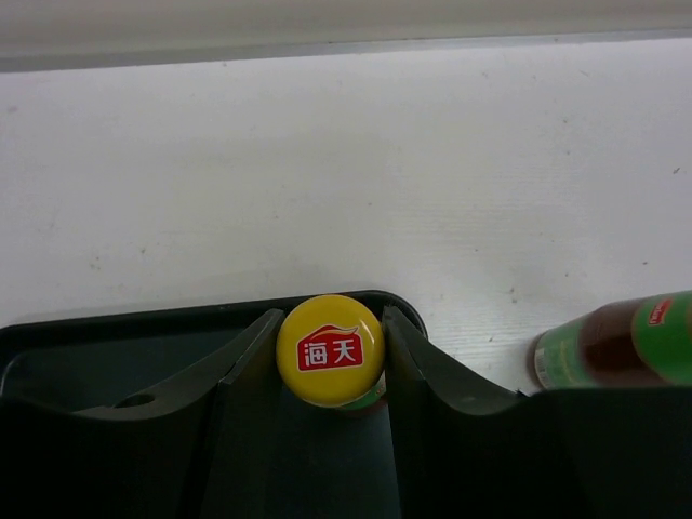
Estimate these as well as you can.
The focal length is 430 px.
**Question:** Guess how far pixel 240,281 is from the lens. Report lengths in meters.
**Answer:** It's roughly 0.339m from the lens.

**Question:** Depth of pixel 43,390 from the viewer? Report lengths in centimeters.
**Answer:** Looks like 32.1cm.

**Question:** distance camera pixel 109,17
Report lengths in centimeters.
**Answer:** That's 42.3cm.

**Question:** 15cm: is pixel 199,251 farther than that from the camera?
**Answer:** yes

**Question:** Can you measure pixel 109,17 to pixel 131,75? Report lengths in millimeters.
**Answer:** About 65mm, straight-line.

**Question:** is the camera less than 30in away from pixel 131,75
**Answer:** yes

